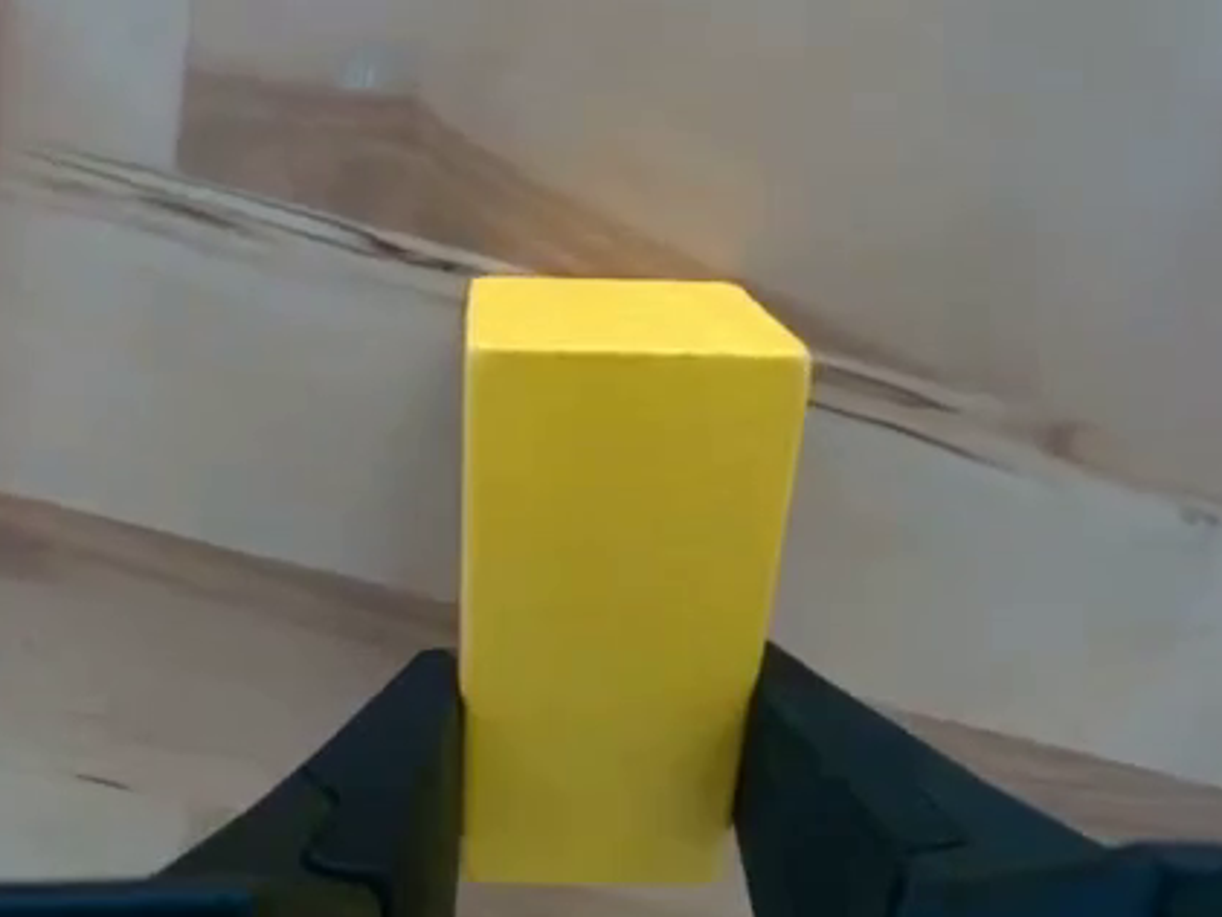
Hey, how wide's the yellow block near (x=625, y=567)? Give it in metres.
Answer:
0.029m.
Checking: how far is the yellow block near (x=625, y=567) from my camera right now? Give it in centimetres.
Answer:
8.7cm.
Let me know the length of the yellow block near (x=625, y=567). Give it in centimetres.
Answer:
6.4cm.
